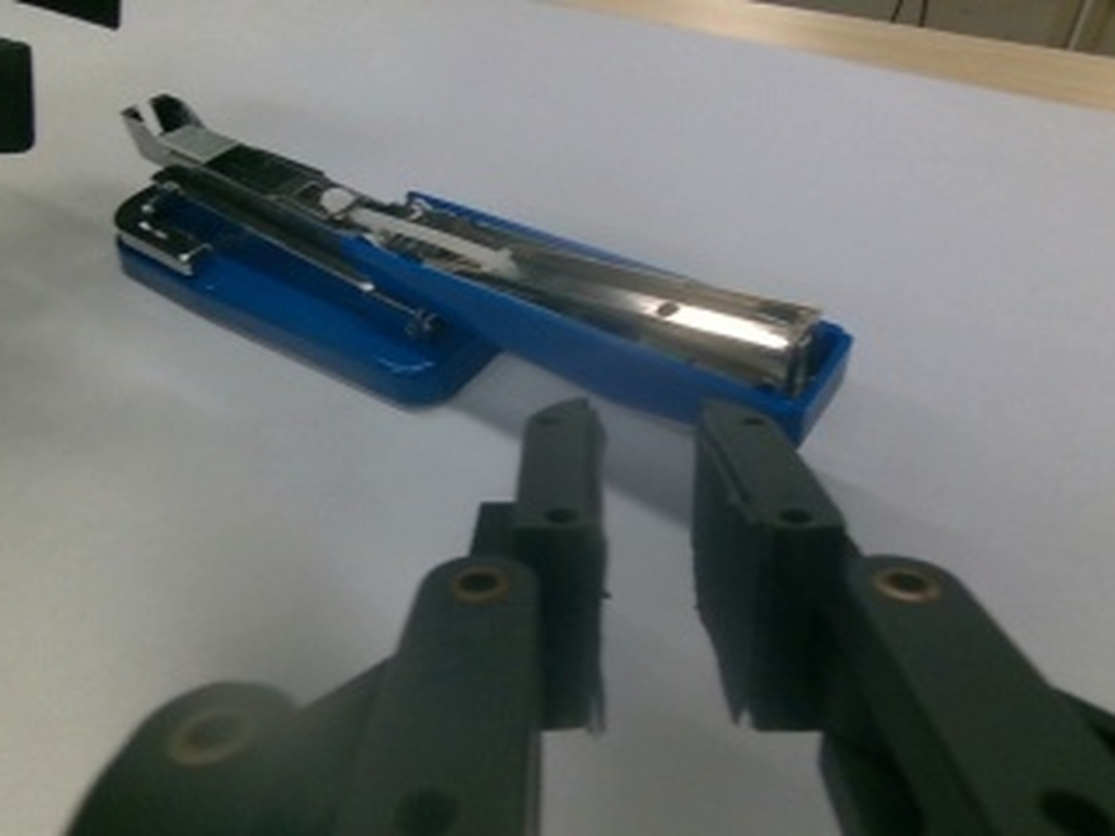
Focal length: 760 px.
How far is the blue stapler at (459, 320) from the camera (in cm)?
17.5
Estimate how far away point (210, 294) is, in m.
0.204
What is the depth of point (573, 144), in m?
0.262
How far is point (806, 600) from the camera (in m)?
0.072
